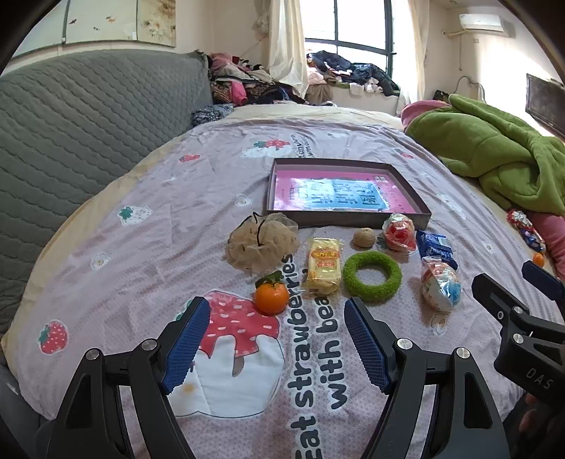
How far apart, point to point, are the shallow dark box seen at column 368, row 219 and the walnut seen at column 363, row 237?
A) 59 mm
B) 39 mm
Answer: A)
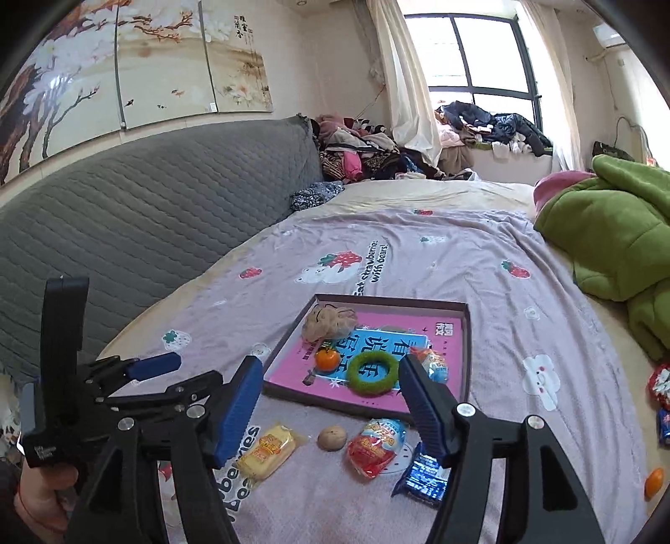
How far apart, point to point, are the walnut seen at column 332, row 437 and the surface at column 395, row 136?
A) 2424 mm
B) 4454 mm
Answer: A)
